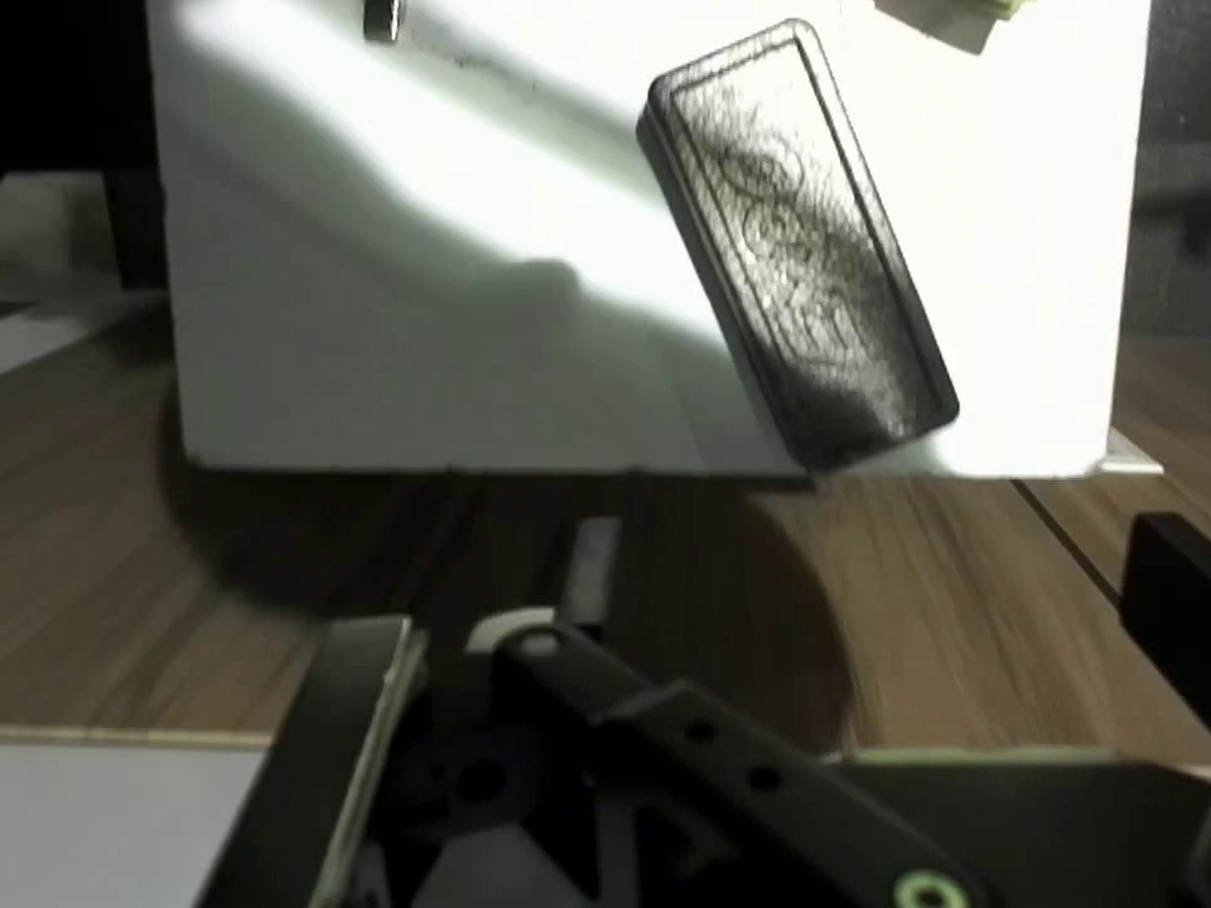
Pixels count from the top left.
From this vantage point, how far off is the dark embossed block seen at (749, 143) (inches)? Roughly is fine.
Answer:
11 in
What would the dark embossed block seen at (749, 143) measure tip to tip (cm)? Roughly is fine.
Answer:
13 cm
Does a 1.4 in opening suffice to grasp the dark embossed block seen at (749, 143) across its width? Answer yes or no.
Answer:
No
